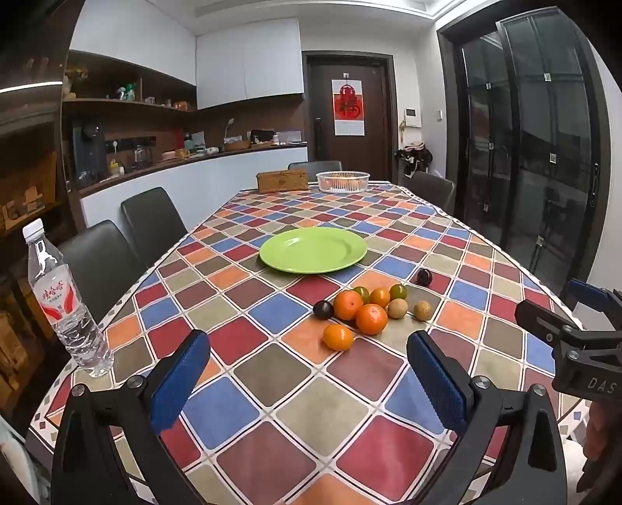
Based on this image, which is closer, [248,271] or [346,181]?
[248,271]

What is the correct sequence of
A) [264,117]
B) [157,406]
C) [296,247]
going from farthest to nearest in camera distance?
[264,117] → [296,247] → [157,406]

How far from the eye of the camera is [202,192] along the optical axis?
5.760 ft

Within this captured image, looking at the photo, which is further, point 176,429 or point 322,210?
point 322,210

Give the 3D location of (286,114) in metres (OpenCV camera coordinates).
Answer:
(-0.222, -1.488, 2.039)

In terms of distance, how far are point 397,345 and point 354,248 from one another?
9.92 inches

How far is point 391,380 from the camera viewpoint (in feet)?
0.736

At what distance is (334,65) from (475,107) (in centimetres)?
154.6

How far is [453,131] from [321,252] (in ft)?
6.447

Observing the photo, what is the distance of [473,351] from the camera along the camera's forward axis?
9.30 inches

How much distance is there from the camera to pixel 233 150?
6.696ft

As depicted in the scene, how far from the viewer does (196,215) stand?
1.671 meters

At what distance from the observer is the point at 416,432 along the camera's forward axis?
165mm

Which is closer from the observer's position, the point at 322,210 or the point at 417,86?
the point at 322,210

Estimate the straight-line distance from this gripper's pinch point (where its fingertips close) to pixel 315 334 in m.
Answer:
0.176

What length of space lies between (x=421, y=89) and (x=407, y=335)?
105.63 inches

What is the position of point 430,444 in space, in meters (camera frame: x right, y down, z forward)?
(0.110, 0.163, 0.149)

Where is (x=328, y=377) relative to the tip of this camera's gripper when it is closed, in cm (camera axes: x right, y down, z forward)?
(2.1, 8.6, 10.6)

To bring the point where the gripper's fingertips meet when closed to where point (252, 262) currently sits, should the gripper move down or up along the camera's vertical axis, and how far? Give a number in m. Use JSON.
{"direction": "up", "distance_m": 0.038}

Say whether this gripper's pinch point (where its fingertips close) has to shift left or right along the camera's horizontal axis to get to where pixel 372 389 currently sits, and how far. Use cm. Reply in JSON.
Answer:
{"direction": "right", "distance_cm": 6.6}

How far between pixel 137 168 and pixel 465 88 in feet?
8.845

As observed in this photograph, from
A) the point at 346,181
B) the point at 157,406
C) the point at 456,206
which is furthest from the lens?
the point at 456,206

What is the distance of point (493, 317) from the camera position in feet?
0.915

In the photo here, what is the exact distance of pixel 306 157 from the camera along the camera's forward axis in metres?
2.033

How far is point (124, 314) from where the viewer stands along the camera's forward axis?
33.7 centimetres

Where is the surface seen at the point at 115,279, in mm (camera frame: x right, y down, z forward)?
(-695, 54, 652)

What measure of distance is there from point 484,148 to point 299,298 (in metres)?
1.941
